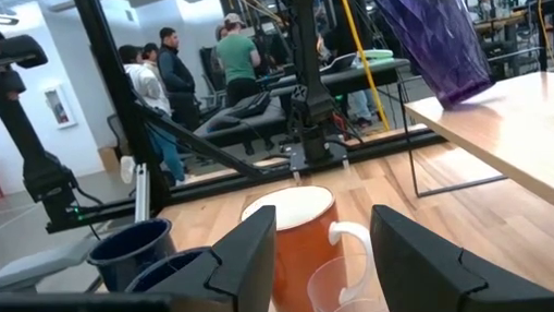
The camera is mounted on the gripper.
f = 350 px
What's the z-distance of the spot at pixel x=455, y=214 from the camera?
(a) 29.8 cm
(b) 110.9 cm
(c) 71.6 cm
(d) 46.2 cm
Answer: (d)
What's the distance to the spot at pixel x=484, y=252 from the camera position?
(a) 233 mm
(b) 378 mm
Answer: (b)
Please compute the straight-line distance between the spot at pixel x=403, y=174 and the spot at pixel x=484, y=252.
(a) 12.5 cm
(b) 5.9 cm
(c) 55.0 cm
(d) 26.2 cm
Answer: (d)
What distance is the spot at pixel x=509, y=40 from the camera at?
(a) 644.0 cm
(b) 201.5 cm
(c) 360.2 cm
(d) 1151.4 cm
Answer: (c)
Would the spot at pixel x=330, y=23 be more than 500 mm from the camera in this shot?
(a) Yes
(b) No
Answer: (a)
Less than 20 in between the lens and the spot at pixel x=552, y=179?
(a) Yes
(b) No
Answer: (a)
